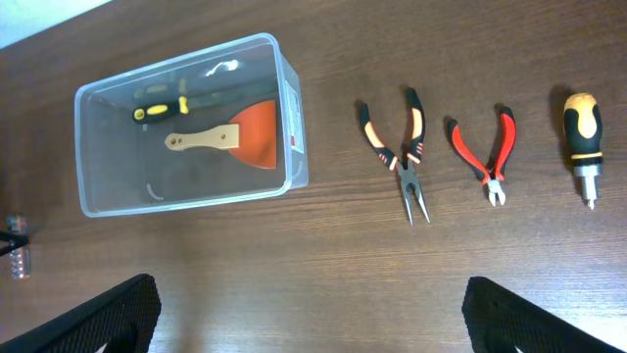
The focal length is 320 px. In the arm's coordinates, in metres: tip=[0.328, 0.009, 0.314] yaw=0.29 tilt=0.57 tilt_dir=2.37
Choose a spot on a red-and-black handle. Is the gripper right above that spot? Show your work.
Red-and-black handle: at (386, 155)
Spot straight below the gripper: (388, 218)
Gap right in the image: about -0.002 m
Gap up in the image: about 0.079 m
Image right, in the arm's axes = (cos(yaw), sin(yaw)) = (cos(0.29), sin(0.29)) = (0.958, 0.286)
Image up, in the arm's axes = (-sin(yaw), cos(yaw)) = (-0.286, 0.958)
Move = gap right * image right + gap up * image up = -0.002 * (0.958, 0.286) + 0.079 * (-0.286, 0.958) = (-0.025, 0.075) m
Target = tip + move = (0.328, 0.009) + (-0.025, 0.075) = (0.303, 0.084) m
Length of the move = sqrt((-0.025)^2 + 0.075^2) = 0.079 m
Lined up (within 0.02 m)? 0.079 >= 0.02, so no
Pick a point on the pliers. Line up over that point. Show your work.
Pliers: at (409, 182)
Spot straight below the gripper: (388, 218)
Gap right in the image: about 0.026 m
Gap up in the image: about 0.045 m
Image right, in the arm's axes = (cos(yaw), sin(yaw)) = (cos(0.29), sin(0.29)) = (0.958, 0.286)
Image up, in the arm's axes = (-sin(yaw), cos(yaw)) = (-0.286, 0.958)
Move = gap right * image right + gap up * image up = 0.026 * (0.958, 0.286) + 0.045 * (-0.286, 0.958) = (0.012, 0.051) m
Target = tip + move = (0.328, 0.009) + (0.012, 0.051) = (0.340, 0.060) m
Length of the move = sqrt(0.012^2 + 0.051^2) = 0.052 m
Lined up to begin with (within 0.02 m)? 0.052 >= 0.02, so no
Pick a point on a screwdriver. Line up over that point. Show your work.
Screwdriver: at (582, 116)
Spot straight below the gripper: (388, 218)
Gap right in the image: about 0.196 m
Gap up in the image: about 0.112 m
Image right, in the arm's axes = (cos(yaw), sin(yaw)) = (cos(0.29), sin(0.29)) = (0.958, 0.286)
Image up, in the arm's axes = (-sin(yaw), cos(yaw)) = (-0.286, 0.958)
Move = gap right * image right + gap up * image up = 0.196 * (0.958, 0.286) + 0.112 * (-0.286, 0.958) = (0.156, 0.163) m
Target = tip + move = (0.328, 0.009) + (0.156, 0.163) = (0.484, 0.172) m
Length of the move = sqrt(0.156^2 + 0.163^2) = 0.226 m
Lined up to begin with (within 0.02 m)? 0.226 >= 0.02, so no
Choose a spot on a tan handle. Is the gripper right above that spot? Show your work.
Tan handle: at (220, 137)
Spot straight below the gripper: (388, 218)
Gap right in the image: about -0.235 m
Gap up in the image: about 0.112 m
Image right, in the arm's axes = (cos(yaw), sin(yaw)) = (cos(0.29), sin(0.29)) = (0.958, 0.286)
Image up, in the arm's axes = (-sin(yaw), cos(yaw)) = (-0.286, 0.958)
Move = gap right * image right + gap up * image up = -0.235 * (0.958, 0.286) + 0.112 * (-0.286, 0.958) = (-0.257, 0.040) m
Target = tip + move = (0.328, 0.009) + (-0.257, 0.040) = (0.071, 0.049) m
Length of the move = sqrt((-0.257)^2 + 0.040^2) = 0.260 m
Lined up (within 0.02 m)? 0.260 >= 0.02, so no
